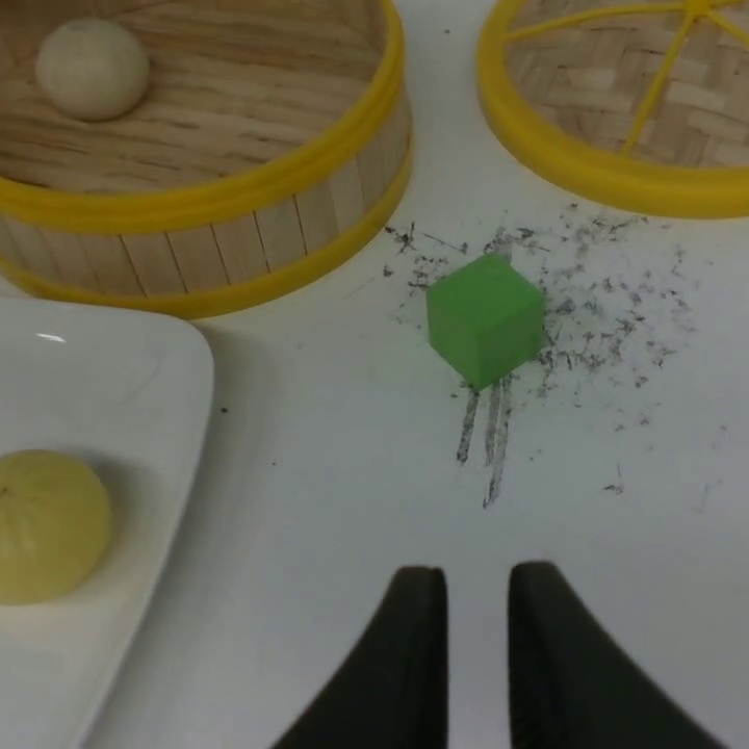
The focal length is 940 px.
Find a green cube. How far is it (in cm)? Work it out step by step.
Position in the image: (483, 303)
Edge pixels: (436, 351), (536, 287)
Apparent span = sqrt((536 - 436)^2 + (351 - 287)^2) = 119 px
Real span: about 5.0 cm
Distance = focal length * real span / apparent span = 940 * 5.0 / 119 = 39.5 cm
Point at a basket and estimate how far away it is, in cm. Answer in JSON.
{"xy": [178, 209], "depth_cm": 36.8}
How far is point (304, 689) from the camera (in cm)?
30.8
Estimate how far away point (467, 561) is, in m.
0.334
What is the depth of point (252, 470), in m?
0.363
